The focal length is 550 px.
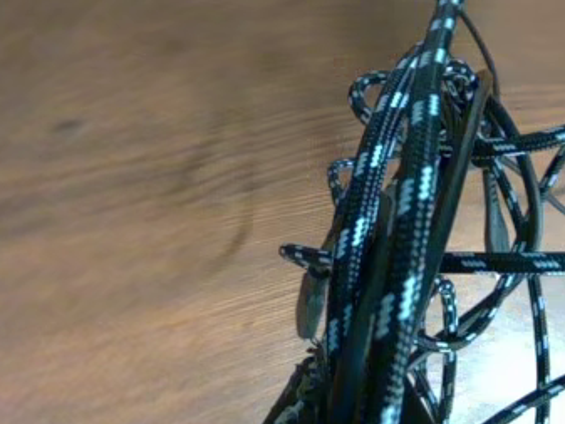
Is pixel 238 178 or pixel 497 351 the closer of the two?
pixel 238 178

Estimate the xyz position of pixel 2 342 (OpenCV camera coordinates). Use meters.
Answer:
(-0.125, 0.059, 0.268)

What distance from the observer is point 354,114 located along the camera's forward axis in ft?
1.106

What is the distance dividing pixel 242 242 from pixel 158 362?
7.4cm

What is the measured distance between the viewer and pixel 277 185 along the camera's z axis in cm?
31.7

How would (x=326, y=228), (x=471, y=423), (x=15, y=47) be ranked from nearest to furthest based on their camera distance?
(x=15, y=47), (x=326, y=228), (x=471, y=423)

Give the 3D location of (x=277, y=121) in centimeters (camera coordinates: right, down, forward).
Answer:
(-0.2, -5.3, 32.0)

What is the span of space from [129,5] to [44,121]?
0.076 meters

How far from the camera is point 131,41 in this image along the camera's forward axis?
0.297 meters

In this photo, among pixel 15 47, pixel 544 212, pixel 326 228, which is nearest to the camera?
pixel 15 47

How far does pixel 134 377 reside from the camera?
0.284m

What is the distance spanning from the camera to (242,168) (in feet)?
1.020

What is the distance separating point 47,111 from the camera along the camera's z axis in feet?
0.923

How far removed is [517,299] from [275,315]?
0.179 m

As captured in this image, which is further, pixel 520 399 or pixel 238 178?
pixel 520 399

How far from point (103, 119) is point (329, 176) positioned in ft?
0.405

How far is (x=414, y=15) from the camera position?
0.359m

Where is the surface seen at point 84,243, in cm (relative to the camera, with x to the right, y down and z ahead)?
(-9.5, 1.5, 28.2)

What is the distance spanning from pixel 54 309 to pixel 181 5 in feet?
0.560

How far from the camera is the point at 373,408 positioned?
6.9 cm

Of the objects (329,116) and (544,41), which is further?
(544,41)

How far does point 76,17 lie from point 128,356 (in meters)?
0.172

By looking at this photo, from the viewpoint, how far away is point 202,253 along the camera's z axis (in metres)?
0.300
